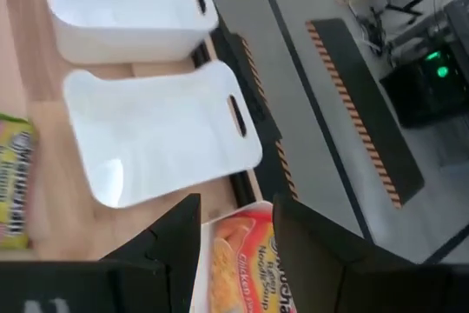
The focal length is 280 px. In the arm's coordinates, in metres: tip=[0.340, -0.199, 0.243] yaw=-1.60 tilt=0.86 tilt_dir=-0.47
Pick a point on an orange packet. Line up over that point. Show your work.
Orange packet: at (239, 262)
Where the gripper would land: (123, 251)
Gap right in the image ≈ 0.119 m
Gap up in the image ≈ -0.011 m
Image right, in the arm's axes = (cos(yaw), sin(yaw)) = (cos(-1.60), sin(-1.60)) = (-0.029, -1.000)
Image up, in the arm's axes = (-sin(yaw), cos(yaw)) = (1.000, -0.029)
Move = gap right · image right + gap up · image up = 0.119 · (-0.029, -1.000) + (-0.011) · (1.000, -0.029) = (-0.014, -0.119) m
New position = tip + move = (0.340, -0.199) + (-0.014, -0.119) = (0.326, -0.318) m
Length of the move = √((-0.014)² + (-0.119)²) = 0.120 m
Lined up to begin with (within 0.02 m)? 0.120 ≥ 0.02, so no
